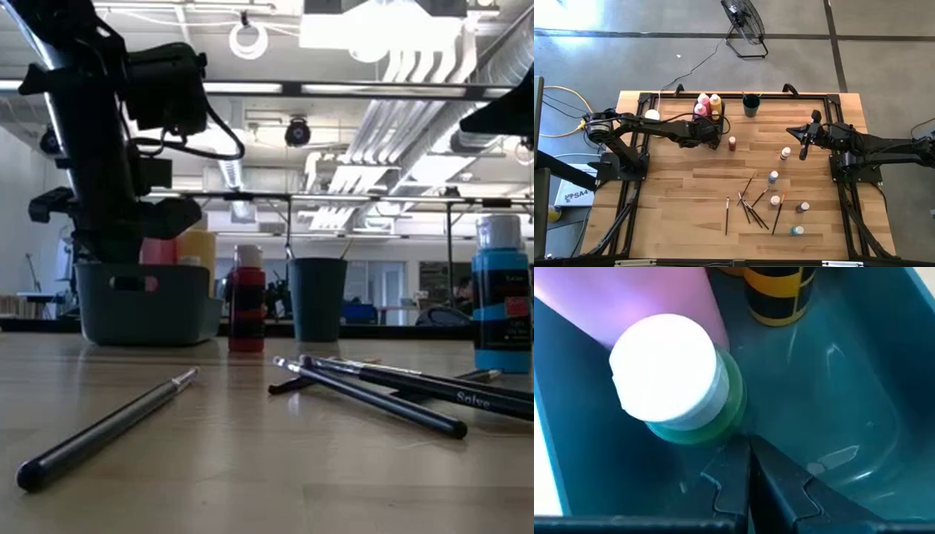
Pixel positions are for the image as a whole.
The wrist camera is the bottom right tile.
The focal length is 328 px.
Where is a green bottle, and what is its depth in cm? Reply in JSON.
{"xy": [681, 393], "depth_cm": 7.5}
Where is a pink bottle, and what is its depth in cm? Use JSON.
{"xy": [591, 272], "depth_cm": 7.4}
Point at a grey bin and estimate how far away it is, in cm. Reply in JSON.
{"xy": [914, 363], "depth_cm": 13.7}
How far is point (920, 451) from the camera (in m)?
0.146
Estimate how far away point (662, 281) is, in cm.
8.9
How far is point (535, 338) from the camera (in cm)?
11.3
